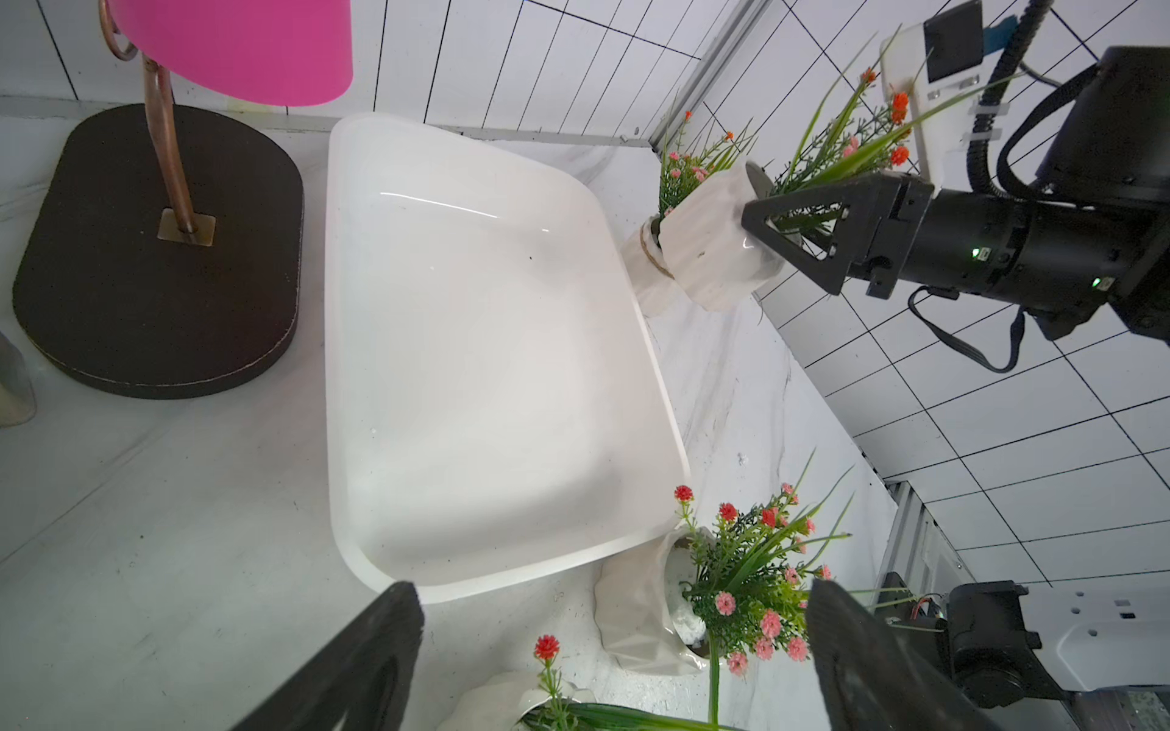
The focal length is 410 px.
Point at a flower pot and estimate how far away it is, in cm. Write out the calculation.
Location: (721, 265)
Opposite edges: (690, 195), (758, 286)
Span in the image = √((758 - 690)² + (286 - 195)²) = 114 px
Physical span ≈ 8.5 cm
Distance from the camera = focal length · physical span / span in the image = 410 · 8.5 / 114 = 30.6 cm
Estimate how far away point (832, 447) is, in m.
0.618
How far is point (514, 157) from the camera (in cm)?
40.6
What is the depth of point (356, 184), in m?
0.355
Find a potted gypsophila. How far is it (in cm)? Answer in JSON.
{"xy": [664, 628], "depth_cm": 26.3}
